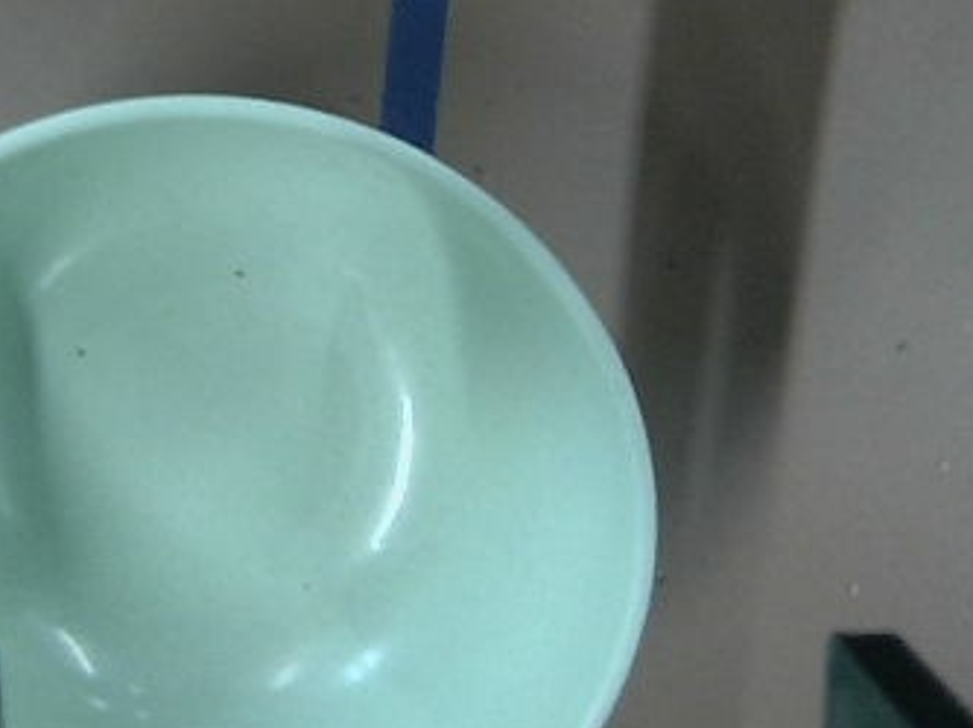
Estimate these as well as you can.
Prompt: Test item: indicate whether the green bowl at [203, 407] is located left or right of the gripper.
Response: left

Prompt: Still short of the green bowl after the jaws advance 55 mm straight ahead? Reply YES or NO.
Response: YES

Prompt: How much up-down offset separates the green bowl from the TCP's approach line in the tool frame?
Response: up: 9 mm

